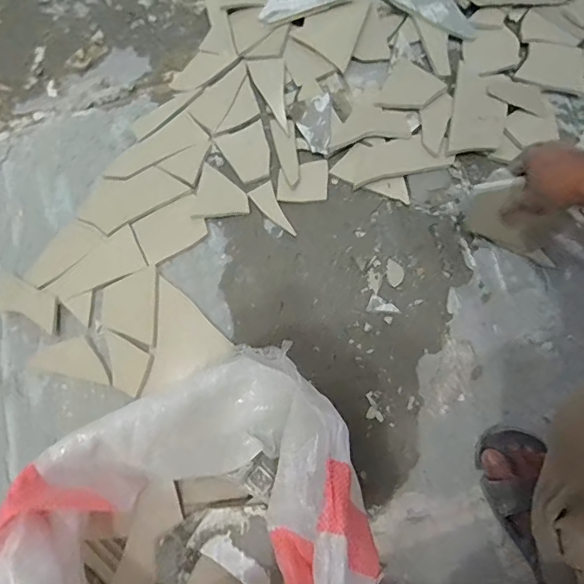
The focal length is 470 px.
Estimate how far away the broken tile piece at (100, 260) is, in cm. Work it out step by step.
Endpoints: (48, 289), (138, 245)
True size ≈ 15.8 cm
Size in pixels = √((138 − 48)² + (289 − 245)²) = 100 px
Depth = focal length × true size / size in pixels = 470 × 15.8 / 100 = 74.3 cm
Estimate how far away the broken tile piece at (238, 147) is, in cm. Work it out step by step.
Endpoints: (238, 131), (259, 180)
True size ≈ 9.1 cm
Size in pixels = √((259 − 238)² + (180 − 131)²) = 53 px
Depth = focal length × true size / size in pixels = 470 × 9.1 / 53 = 80.7 cm
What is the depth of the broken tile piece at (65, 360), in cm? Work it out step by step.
Endpoints: (30, 361), (109, 379)
True size ≈ 12.2 cm
Size in pixels = √((109 − 30)² + (379 − 361)²) = 81 px
Depth = focal length × true size / size in pixels = 470 × 12.2 / 81 = 70.8 cm
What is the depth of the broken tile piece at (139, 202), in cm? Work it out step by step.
Endpoints: (82, 220), (167, 173)
True size ≈ 16.1 cm
Size in pixels = √((167 − 82)² + (220 − 173)²) = 97 px
Depth = focal length × true size / size in pixels = 470 × 16.1 / 97 = 78.0 cm
